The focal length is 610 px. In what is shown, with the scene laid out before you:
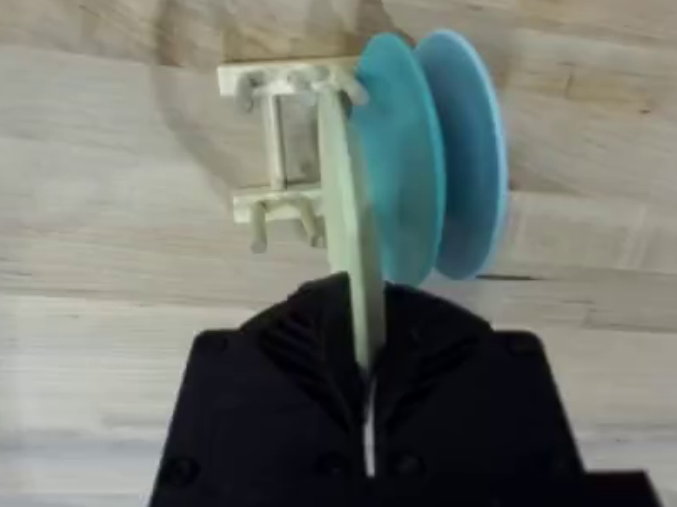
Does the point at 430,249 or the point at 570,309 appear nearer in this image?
the point at 430,249

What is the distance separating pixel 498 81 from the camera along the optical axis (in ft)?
1.113

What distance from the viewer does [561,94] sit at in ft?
1.138

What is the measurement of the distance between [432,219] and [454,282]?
0.509 feet

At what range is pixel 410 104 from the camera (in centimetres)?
24.4

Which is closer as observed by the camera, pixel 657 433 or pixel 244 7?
pixel 244 7

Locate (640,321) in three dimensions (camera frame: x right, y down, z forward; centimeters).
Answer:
(20.9, 4.7, 41.7)

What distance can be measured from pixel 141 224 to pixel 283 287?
0.290 ft

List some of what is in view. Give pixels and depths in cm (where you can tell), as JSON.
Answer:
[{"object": "cream-green plate", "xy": [341, 210]}, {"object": "dish rack", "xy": [279, 150], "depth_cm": 33.2}]

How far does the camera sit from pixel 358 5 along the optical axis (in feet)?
1.035

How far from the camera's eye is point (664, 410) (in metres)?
0.451

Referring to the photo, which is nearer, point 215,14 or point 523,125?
point 215,14

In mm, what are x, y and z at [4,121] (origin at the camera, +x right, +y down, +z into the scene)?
(-169, -67, 317)

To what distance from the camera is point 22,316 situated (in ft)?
1.179

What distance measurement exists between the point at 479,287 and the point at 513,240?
3.7 cm

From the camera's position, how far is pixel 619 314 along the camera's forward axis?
0.412 m

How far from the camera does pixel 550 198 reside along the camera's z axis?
0.371 meters

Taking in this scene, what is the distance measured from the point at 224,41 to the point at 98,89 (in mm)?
69
